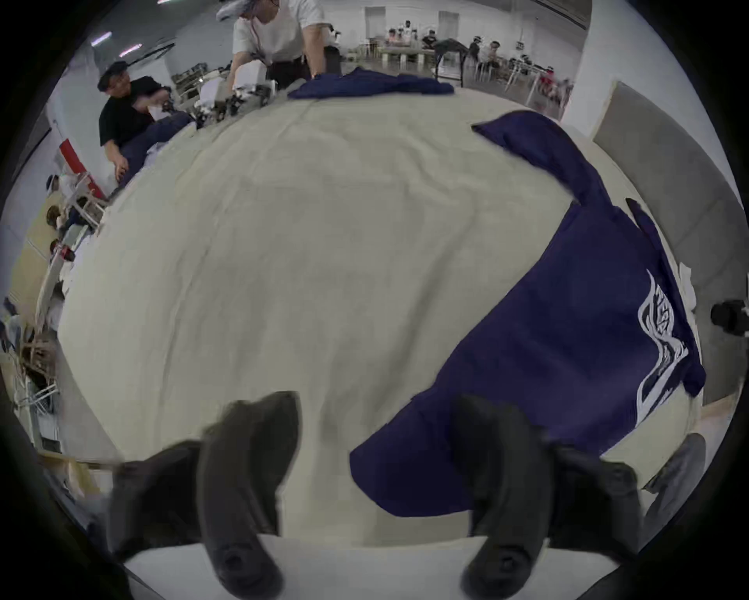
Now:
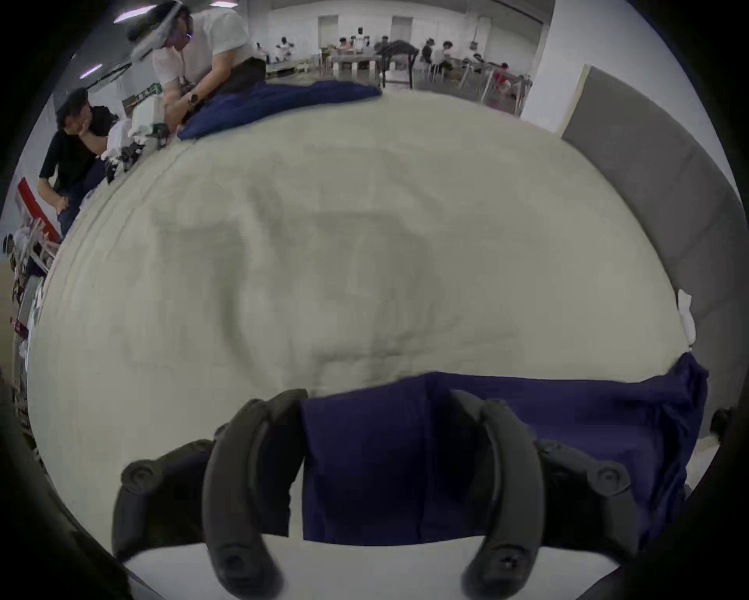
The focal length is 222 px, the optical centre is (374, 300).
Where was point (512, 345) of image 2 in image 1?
[555, 209]
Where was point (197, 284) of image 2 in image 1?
[402, 157]
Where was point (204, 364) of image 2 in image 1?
[422, 182]
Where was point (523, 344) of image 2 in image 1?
[560, 211]
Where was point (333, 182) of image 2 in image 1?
[460, 137]
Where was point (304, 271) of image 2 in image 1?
[464, 163]
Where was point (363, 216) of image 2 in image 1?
[481, 152]
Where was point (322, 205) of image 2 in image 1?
[460, 144]
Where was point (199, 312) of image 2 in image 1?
[409, 166]
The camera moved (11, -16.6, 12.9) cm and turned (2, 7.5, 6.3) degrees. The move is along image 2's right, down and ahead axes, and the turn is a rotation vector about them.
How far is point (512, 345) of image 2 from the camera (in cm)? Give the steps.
In image 1: (555, 209)
Lens distortion: too large to triangulate
Depth by eye ≈ 12.0 cm
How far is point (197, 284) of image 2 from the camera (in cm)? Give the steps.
In image 1: (402, 157)
Lens distortion: too large to triangulate
Depth by eye ≈ 12.7 cm
